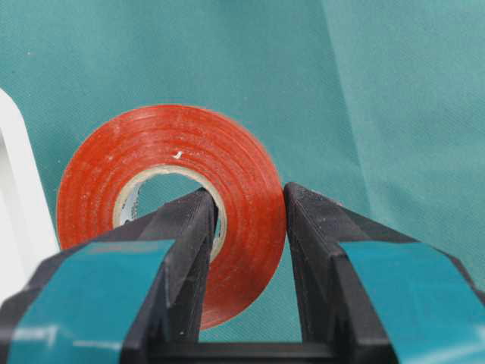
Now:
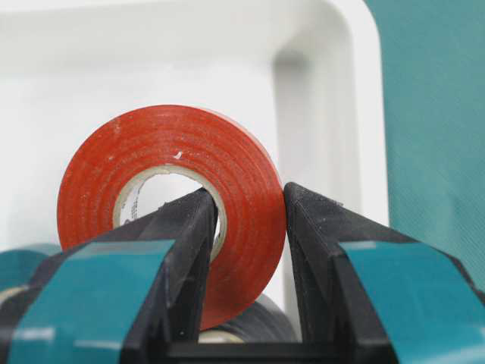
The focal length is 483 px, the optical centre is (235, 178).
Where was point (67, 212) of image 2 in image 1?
moved
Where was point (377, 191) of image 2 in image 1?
[47, 238]
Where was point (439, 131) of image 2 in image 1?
hidden
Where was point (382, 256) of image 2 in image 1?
on the gripper
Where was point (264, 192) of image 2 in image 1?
moved
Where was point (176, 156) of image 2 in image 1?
moved
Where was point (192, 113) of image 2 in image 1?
moved
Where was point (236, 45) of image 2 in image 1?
out of view
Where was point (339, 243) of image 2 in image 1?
on the gripper
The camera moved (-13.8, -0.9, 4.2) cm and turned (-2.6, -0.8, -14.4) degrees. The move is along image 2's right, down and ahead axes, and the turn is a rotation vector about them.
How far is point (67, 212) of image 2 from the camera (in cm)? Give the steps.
Match in image 1: it moved, so can't triangulate
Depth by eye ≈ 14.1 cm
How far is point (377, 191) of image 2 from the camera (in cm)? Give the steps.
Match in image 1: (47, 238)
Lens distortion: small
Without the rotation = (47, 238) rotated by (2.6, 0.8, 14.4) degrees = (49, 168)
Disparity in x = 49 − 377 = -328 px
Pixels from centre = 49 − 235 = -186 px
Depth = (focal length × move right − pixels from centre × move ahead) / disparity = (483 × (-13.8) − (-186) × 4.2) / (-328) = (-6665.4 − (-781.2)) / (-328) = -5884.2 / (-328) = 17.9 cm
